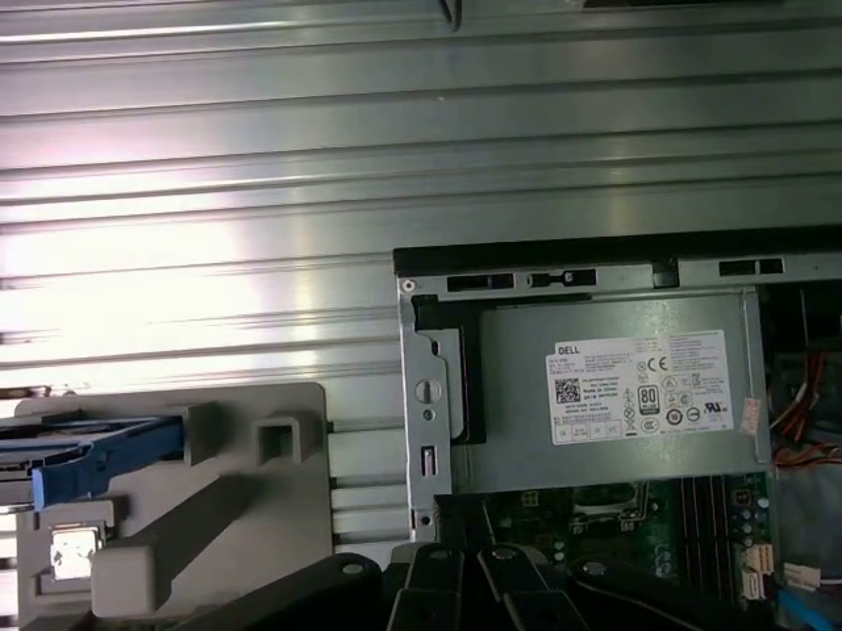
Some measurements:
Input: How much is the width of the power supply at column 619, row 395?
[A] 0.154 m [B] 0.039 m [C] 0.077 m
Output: C
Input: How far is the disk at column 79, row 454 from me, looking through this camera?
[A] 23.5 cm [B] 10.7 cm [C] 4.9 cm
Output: A
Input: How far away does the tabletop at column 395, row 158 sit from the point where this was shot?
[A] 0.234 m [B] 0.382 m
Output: B
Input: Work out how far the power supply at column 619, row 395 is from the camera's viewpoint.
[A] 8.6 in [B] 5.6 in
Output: A
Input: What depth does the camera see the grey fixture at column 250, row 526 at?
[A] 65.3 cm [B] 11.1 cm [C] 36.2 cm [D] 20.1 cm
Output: C
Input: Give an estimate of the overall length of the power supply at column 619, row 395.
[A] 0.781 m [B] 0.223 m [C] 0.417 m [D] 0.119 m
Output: D
